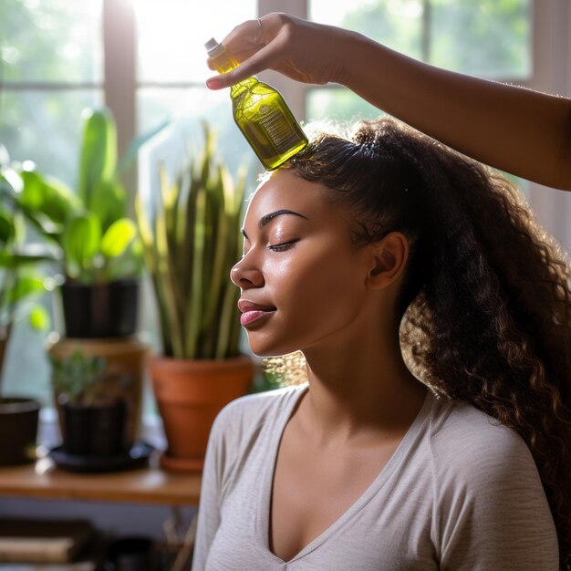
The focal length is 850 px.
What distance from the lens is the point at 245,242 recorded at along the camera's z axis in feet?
4.18

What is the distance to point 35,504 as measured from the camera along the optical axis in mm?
2697

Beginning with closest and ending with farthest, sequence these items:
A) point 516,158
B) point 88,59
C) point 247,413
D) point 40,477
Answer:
1. point 516,158
2. point 247,413
3. point 40,477
4. point 88,59

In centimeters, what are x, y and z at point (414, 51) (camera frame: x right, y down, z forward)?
(39, -70, 257)

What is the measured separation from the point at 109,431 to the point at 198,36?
1.22m

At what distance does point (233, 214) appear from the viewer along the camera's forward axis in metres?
2.26

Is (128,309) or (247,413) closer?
(247,413)

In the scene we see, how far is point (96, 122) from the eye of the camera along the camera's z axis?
7.81 feet

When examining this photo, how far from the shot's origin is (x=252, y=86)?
4.11 ft

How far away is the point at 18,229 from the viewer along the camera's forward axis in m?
2.46

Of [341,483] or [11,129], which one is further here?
[11,129]

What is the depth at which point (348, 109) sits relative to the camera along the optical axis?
8.52ft

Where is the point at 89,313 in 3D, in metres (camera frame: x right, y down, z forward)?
(-0.54, 0.08, 2.37)

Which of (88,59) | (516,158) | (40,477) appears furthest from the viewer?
(88,59)

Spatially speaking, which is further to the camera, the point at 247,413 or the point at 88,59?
the point at 88,59

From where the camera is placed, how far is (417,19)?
2.56 meters

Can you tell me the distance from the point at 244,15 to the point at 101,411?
1253 millimetres

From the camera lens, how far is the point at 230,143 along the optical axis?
267cm

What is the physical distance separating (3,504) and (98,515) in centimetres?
32

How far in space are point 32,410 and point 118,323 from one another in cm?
33

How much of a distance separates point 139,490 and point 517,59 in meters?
1.65

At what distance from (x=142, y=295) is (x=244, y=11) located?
3.07ft

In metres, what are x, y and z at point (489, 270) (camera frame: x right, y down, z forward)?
(0.29, -0.02, 1.21)
